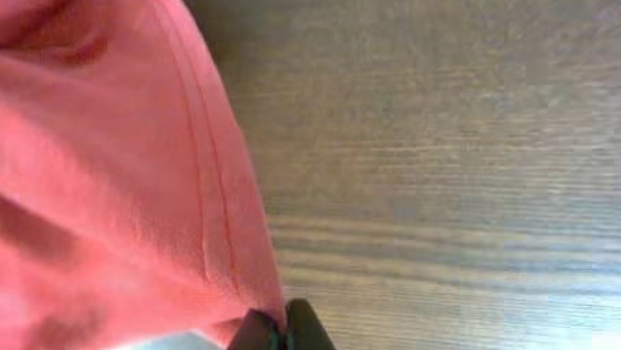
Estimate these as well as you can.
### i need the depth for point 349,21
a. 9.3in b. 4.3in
a

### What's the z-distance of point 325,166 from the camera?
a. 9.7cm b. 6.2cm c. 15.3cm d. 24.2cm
d

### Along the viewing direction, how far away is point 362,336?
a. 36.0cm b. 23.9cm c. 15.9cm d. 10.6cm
b

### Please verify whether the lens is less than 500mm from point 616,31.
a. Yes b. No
a

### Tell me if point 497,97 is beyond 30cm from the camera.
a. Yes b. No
b

